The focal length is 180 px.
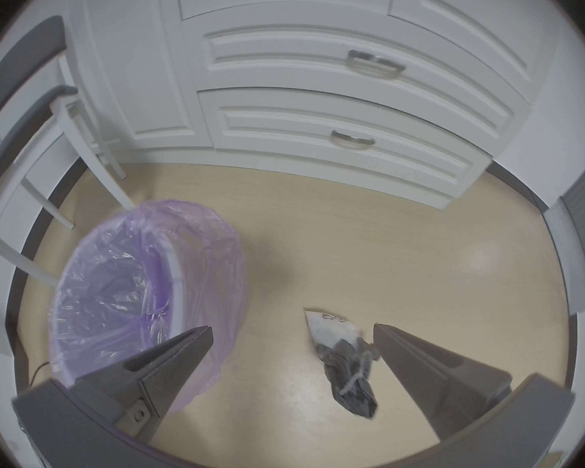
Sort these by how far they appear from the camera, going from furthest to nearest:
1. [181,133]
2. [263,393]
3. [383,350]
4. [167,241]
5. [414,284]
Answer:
[181,133] > [414,284] > [263,393] > [167,241] > [383,350]

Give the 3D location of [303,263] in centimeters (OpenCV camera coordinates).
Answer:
(2.5, 6.9, 40.2)

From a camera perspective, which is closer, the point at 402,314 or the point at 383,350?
the point at 383,350

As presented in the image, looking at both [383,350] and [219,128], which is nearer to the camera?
[383,350]

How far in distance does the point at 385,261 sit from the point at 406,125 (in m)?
0.329

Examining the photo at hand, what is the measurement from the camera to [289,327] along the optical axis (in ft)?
1.083

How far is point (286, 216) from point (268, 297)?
0.213 meters

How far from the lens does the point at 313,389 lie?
0.876 feet

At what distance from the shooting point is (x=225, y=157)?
52.8 cm

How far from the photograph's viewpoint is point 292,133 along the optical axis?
420mm

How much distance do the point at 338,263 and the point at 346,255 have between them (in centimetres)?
3.1

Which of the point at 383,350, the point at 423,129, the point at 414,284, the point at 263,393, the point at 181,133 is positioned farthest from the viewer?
the point at 181,133

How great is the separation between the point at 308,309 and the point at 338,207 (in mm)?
290

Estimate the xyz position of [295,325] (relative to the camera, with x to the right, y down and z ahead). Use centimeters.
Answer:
(0.7, 18.6, 33.2)

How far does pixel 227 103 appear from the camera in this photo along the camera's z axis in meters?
0.364

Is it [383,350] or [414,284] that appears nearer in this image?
[383,350]

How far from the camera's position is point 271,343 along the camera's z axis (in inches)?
12.29

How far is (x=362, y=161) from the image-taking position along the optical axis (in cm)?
44.2

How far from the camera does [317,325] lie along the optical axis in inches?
12.02

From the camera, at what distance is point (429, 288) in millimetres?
376

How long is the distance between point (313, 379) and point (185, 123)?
0.720m

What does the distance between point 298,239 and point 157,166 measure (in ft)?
2.131

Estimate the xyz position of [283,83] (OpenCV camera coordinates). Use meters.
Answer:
(-0.017, -0.321, 0.309)
